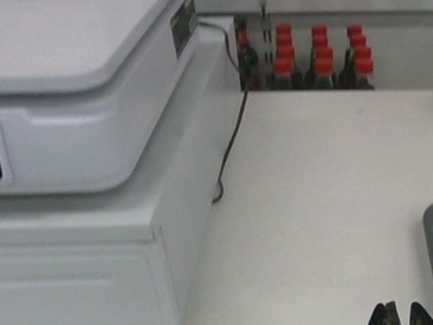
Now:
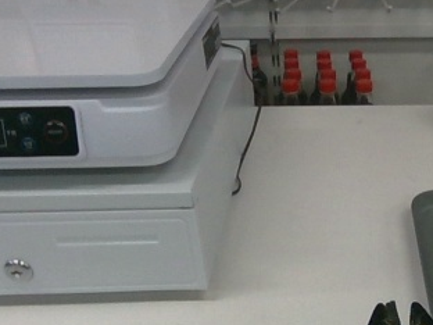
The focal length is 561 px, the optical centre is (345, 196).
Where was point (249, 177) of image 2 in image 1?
[232, 180]
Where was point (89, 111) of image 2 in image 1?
[13, 124]
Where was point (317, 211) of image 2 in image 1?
[311, 224]
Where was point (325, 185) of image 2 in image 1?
[321, 190]
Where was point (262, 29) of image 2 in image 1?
[252, 2]
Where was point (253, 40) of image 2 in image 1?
[240, 15]
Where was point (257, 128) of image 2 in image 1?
[243, 118]
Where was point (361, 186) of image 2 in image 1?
[363, 192]
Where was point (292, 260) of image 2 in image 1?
[281, 289]
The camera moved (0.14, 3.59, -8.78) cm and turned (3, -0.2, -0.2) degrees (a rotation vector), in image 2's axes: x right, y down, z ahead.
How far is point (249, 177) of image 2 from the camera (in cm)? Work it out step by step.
In image 1: (232, 180)
Lens distortion: small
Corrected for the turn = (232, 180) rotated by (-3, 0.2, 0.2) degrees = (234, 209)
Parallax in y = 209 - 177 = 32 px
Pixels from centre = 209 - 196 = 13 px
Depth = (focal length * move down - pixels from centre * move ahead) / parallax = (561 * 3.59 - 13 * (-8.78)) / 32 = (2013.99 - (-114.14)) / 32 = 2128.13 / 32 = 66.5 cm
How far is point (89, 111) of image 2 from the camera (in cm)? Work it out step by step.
In image 1: (13, 124)
Lens distortion: small
Corrected for the turn = (13, 124) rotated by (-3, 0.2, 0.2) degrees = (18, 153)
Parallax in x = 18 - 89 = -71 px
Pixels from centre = 18 - 345 = -327 px
Depth = (focal length * move right - pixels from centre * move ahead) / parallax = (561 * 0.14 - (-327) * (-8.78)) / (-71) = (78.54 - 2871.06) / (-71) = -2792.52 / (-71) = 39.3 cm
